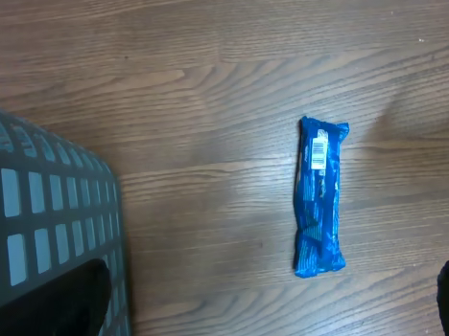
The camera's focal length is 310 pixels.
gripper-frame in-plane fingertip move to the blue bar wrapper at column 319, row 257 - Right by 2.3 inches and down by 7.3 inches.
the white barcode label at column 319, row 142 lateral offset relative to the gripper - Right by 2.3 inches.
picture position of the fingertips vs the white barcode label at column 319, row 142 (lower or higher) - Lower.
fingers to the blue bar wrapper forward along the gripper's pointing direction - 8.4 inches.
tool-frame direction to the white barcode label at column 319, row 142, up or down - Down.
